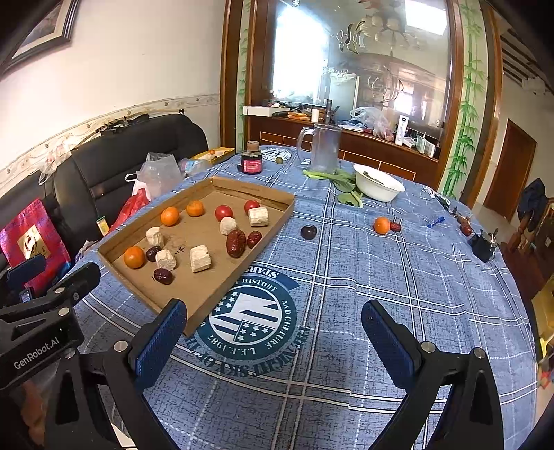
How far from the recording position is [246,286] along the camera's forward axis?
0.886ft

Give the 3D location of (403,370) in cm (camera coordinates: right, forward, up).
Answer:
(4.9, 5.8, -5.0)

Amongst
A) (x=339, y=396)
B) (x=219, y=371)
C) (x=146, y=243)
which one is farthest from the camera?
(x=146, y=243)

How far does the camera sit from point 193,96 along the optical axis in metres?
1.30

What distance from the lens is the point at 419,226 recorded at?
0.40m

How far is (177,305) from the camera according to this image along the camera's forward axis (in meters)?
0.09

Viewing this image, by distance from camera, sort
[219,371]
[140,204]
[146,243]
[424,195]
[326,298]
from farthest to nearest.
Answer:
1. [140,204]
2. [424,195]
3. [146,243]
4. [326,298]
5. [219,371]

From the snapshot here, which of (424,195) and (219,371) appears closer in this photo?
(219,371)

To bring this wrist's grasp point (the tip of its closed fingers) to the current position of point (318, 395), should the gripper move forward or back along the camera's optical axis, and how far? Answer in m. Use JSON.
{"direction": "forward", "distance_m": 0.029}

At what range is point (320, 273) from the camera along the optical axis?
294 millimetres

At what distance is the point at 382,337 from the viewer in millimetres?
79

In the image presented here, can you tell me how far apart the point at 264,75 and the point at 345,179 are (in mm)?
1197

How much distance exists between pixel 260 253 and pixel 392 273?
0.21 meters

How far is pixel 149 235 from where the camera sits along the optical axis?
0.930 ft

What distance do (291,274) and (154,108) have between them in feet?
4.91

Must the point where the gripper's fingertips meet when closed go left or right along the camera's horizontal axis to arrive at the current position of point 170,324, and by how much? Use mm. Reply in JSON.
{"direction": "left", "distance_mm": 47}

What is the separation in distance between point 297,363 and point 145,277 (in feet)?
0.74

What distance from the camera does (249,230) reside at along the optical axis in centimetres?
35.7

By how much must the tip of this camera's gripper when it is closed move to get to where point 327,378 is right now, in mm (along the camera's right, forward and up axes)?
(51, 44, -102)

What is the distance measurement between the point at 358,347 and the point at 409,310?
103 millimetres

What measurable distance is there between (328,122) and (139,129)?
1113 millimetres

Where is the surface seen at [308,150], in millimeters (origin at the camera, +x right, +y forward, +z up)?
(195, 1121, 502)

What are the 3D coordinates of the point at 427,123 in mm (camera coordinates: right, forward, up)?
(861, 824, 645)

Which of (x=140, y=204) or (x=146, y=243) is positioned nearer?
(x=146, y=243)

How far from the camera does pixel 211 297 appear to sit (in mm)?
217

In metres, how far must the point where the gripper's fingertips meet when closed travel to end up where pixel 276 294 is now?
0.14

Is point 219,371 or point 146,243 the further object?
point 146,243
